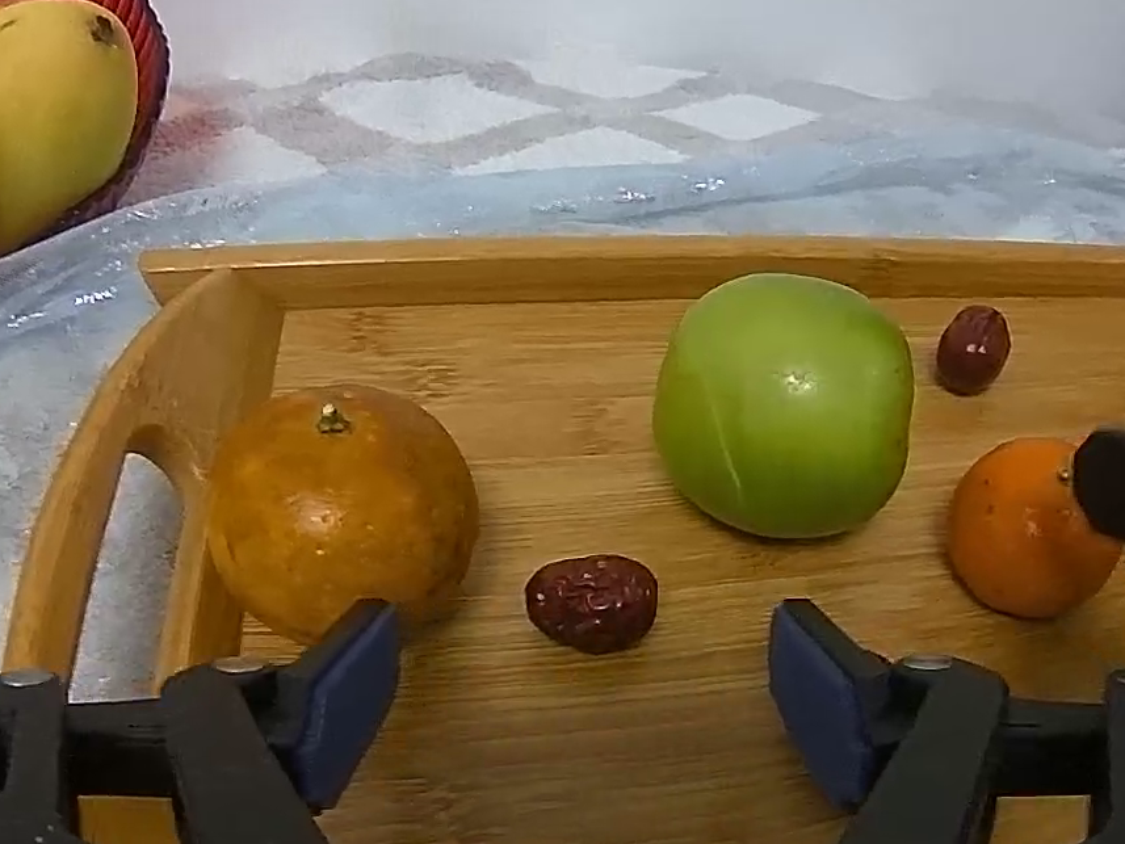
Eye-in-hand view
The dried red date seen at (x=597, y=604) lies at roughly 189 mm from the camera.
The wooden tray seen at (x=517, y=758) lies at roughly 178 mm from the camera.
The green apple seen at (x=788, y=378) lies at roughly 195 mm from the camera.
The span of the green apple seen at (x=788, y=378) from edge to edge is 54 mm.
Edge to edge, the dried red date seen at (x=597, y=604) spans 26 mm.
